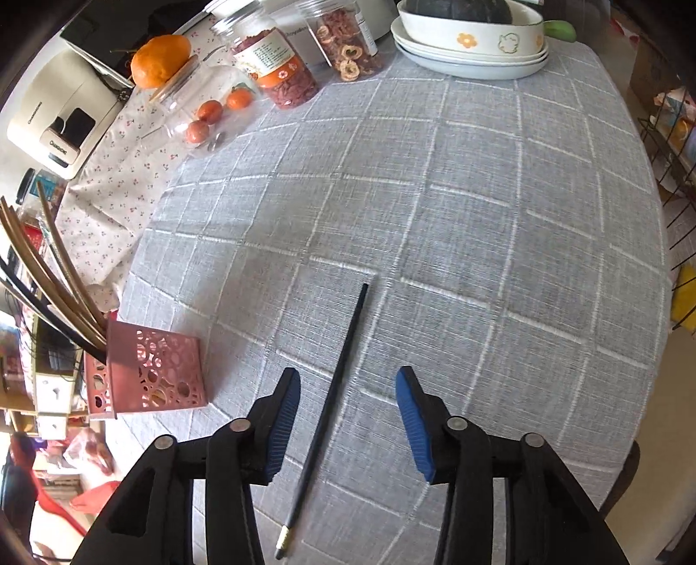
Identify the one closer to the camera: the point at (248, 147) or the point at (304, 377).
The point at (304, 377)
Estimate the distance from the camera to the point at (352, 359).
About 166 mm
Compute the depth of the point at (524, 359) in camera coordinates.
About 130 mm
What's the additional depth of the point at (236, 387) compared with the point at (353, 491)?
About 47 mm
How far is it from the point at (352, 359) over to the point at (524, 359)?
About 106 mm
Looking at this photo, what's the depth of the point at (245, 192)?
About 234 mm
